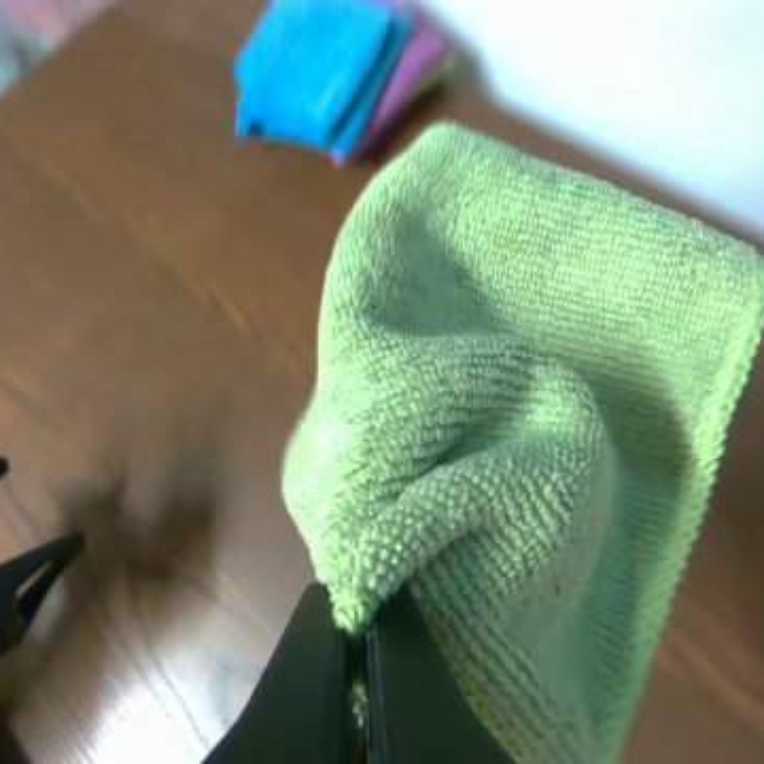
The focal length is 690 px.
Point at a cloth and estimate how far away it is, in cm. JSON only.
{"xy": [317, 60], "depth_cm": 64.5}
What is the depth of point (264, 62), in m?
0.658
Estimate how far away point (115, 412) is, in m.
0.642
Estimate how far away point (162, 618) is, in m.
0.556
